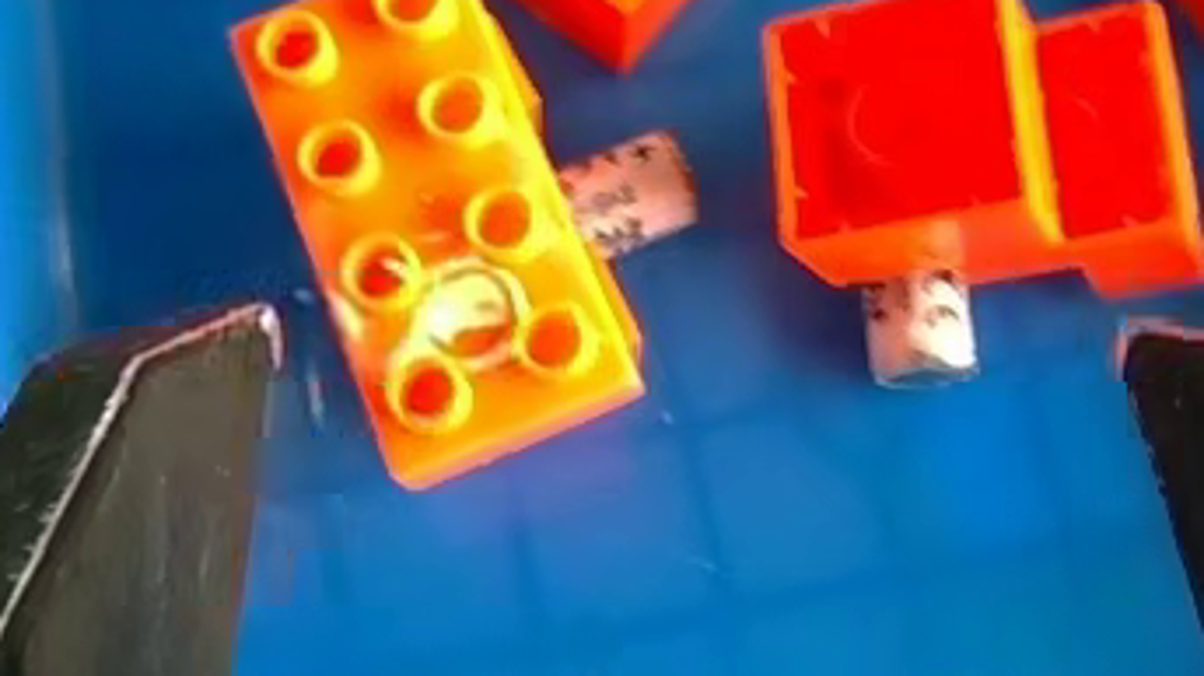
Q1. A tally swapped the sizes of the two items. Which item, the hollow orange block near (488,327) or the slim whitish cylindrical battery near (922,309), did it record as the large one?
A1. the slim whitish cylindrical battery

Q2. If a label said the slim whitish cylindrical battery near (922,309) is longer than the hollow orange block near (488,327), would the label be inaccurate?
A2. yes

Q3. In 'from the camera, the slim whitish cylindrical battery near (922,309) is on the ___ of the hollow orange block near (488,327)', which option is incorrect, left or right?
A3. left

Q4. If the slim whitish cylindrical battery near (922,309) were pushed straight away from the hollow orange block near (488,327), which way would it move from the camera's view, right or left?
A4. right

